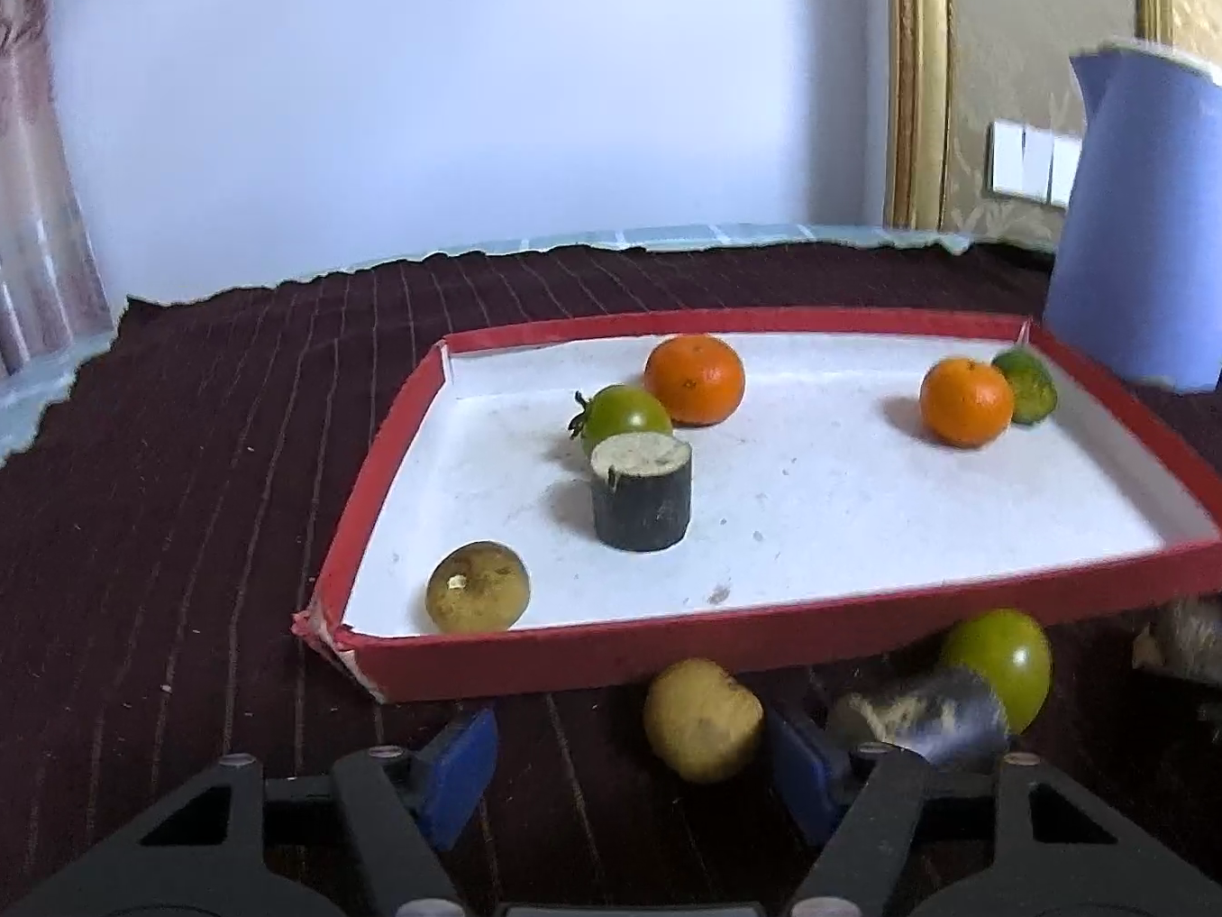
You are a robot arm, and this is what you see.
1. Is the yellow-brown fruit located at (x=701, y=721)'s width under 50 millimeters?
Yes
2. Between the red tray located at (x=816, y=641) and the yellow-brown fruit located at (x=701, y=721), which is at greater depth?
the red tray
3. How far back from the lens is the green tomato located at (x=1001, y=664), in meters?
About 0.147 meters from the camera.
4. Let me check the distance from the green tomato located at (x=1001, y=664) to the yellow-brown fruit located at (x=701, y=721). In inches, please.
It's about 3.0 inches.
